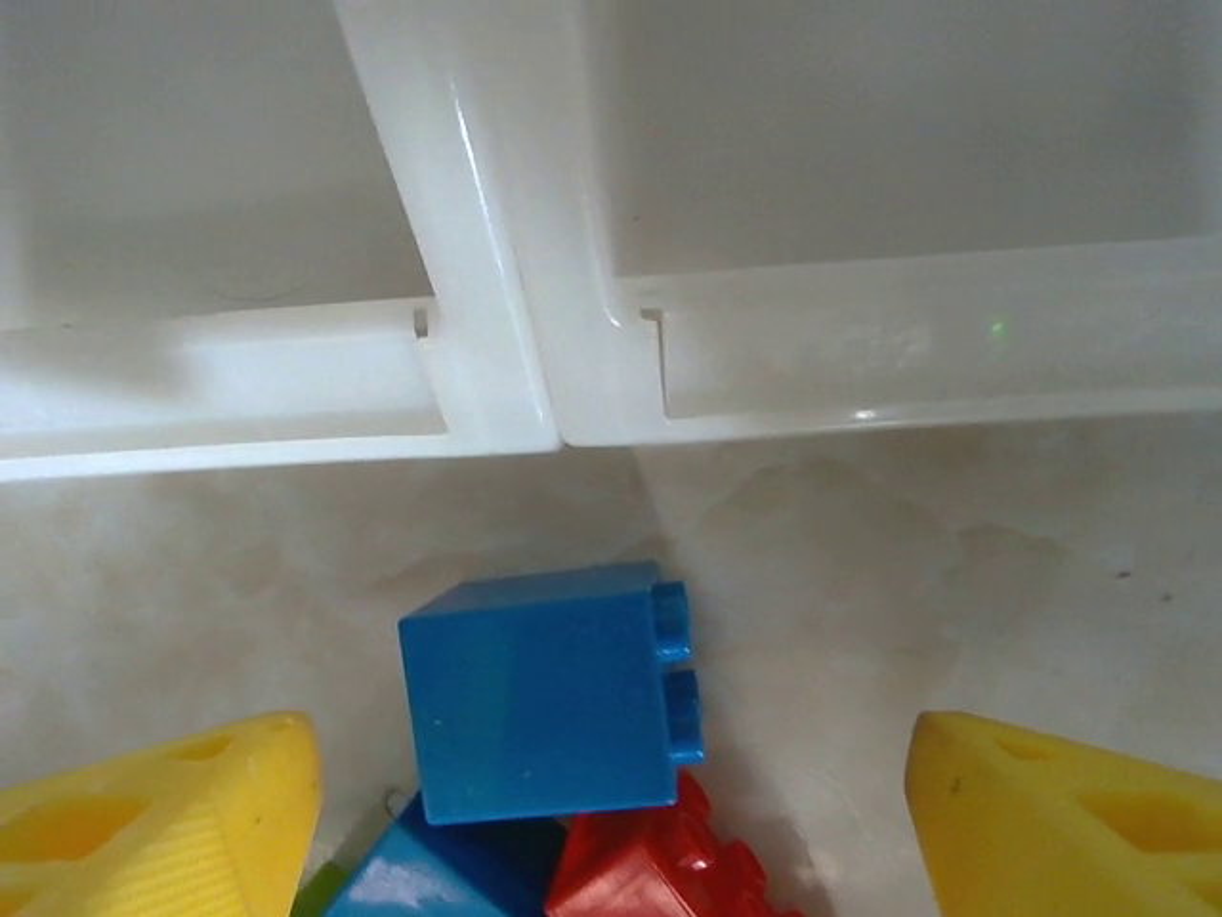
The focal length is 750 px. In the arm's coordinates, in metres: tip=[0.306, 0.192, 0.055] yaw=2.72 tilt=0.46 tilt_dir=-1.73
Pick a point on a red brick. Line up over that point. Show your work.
Red brick: pixel (648, 875)
Going straight down, the gripper lands at: (629, 707)
Offset right in the picture ≈ 0.003 m
Offset up in the picture ≈ -0.025 m
Picture right, in the arm's axes = (cos(yaw), sin(yaw)) = (cos(2.72), sin(2.72)) = (-0.912, 0.409)
Picture up, in the arm's axes = (-sin(yaw), cos(yaw)) = (-0.409, -0.912)
Move = offset right × picture right + offset up × picture up = 0.003 × (-0.912, 0.409) + (-0.025) × (-0.409, -0.912) = (0.007, 0.024) m
Target = tip + move = (0.306, 0.192) + (0.007, 0.024) = (0.313, 0.216) m
Length of the move = √(0.007² + 0.024²) = 0.025 m
Lined up already (within 0.02 m)? 0.025 ≥ 0.02, so no
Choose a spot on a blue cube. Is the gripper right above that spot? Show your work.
Blue cube: pixel (539, 688)
Going straight down, the gripper lands at: (629, 707)
Offset right in the picture ≈ -0.013 m
Offset up in the picture ≈ 0.003 m
Picture right, in the arm's axes = (cos(yaw), sin(yaw)) = (cos(2.72), sin(2.72)) = (-0.912, 0.409)
Picture up, in the arm's axes = (-sin(yaw), cos(yaw)) = (-0.409, -0.912)
Move = offset right × picture right + offset up × picture up = -0.013 × (-0.912, 0.409) + 0.003 × (-0.409, -0.912) = (0.011, -0.008) m
Target = tip + move = (0.306, 0.192) + (0.011, -0.008) = (0.317, 0.184) m
Length of the move = √(0.011² + (-0.008)²) = 0.014 m
Lined up (within 0.02 m)? 0.014 < 0.02, so yes
